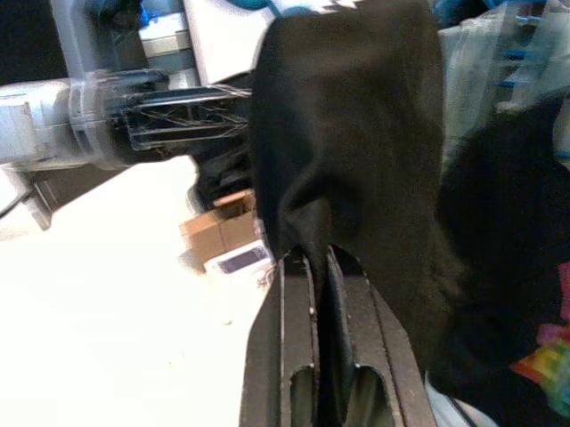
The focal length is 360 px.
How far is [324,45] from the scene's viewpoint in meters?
0.12

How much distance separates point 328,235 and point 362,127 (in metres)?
0.04

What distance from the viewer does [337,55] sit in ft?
0.40

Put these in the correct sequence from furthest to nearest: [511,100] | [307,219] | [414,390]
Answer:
[511,100] → [307,219] → [414,390]

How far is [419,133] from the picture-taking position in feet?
0.44

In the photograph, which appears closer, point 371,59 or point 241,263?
point 371,59

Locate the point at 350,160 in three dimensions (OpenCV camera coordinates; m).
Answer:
(0.021, -0.015, 0.111)

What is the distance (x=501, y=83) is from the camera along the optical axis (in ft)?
1.33

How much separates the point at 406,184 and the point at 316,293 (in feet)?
0.22

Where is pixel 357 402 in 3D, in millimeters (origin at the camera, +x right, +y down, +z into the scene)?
(14, 36, 67)

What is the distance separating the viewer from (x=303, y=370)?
62 mm

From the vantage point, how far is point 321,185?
106 millimetres

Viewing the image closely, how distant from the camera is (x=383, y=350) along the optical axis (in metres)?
0.07

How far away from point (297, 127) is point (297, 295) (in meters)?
0.06

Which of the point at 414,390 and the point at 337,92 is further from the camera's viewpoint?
the point at 337,92

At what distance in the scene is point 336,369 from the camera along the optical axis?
0.07 meters

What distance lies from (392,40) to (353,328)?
108 millimetres

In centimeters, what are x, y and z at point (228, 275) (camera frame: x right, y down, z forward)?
(-17.6, 21.9, 116.7)

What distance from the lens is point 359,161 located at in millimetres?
114

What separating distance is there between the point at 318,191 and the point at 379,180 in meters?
0.03

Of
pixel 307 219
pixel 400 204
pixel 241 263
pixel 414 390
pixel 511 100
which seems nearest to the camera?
pixel 414 390

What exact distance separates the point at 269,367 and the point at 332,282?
0.02 meters

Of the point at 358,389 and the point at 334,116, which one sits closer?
the point at 358,389
